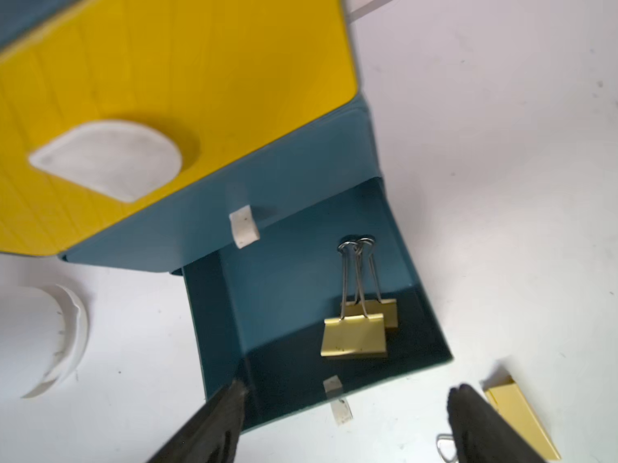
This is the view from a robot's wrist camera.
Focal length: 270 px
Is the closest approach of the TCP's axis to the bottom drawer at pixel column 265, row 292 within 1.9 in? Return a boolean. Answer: False
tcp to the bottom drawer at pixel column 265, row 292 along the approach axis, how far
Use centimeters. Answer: Approximately 16.4 cm.
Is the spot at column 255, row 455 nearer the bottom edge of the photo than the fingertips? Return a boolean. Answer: True.
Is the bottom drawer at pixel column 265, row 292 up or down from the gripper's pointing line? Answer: Down.
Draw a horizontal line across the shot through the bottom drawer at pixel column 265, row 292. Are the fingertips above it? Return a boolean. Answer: False.
